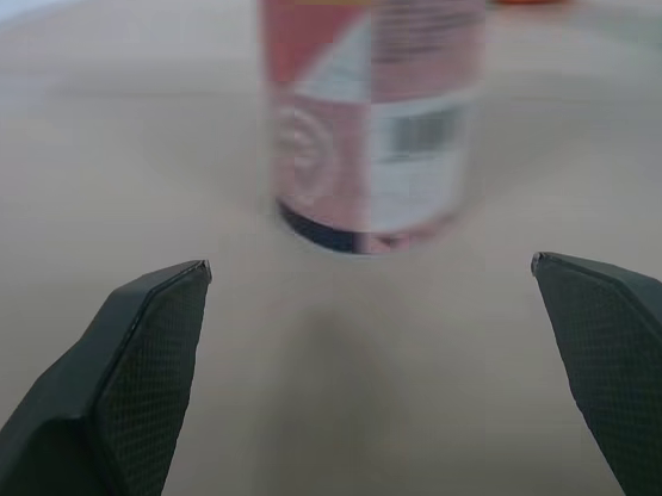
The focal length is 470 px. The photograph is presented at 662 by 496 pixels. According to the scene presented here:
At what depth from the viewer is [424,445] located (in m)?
0.092

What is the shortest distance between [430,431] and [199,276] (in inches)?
2.18

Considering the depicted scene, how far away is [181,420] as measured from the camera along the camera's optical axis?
3.13 inches

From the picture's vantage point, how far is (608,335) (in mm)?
75

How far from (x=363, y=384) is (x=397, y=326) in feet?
0.067

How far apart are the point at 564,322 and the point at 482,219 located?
0.074 metres

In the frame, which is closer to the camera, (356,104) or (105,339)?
(105,339)

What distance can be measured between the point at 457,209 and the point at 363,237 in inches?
1.65

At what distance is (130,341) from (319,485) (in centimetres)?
4.5

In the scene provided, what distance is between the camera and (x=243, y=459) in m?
0.086

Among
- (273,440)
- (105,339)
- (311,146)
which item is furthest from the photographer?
(311,146)

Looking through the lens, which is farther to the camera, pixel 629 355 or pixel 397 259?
pixel 397 259

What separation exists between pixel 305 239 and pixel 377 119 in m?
0.046

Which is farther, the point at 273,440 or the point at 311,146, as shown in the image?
the point at 311,146

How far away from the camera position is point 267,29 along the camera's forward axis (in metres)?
0.125

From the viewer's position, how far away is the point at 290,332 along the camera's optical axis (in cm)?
11.7

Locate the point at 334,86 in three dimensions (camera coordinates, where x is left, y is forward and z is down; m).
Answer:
(-0.001, 0.117, -0.040)

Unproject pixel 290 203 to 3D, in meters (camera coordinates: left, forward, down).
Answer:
(0.013, 0.149, -0.014)

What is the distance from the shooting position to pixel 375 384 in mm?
104

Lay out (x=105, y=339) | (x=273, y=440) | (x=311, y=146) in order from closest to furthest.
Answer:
(x=105, y=339), (x=273, y=440), (x=311, y=146)

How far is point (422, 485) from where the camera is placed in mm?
85

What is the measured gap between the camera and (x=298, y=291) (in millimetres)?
129

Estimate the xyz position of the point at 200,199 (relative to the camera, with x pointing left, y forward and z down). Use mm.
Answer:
(47, 168, -17)
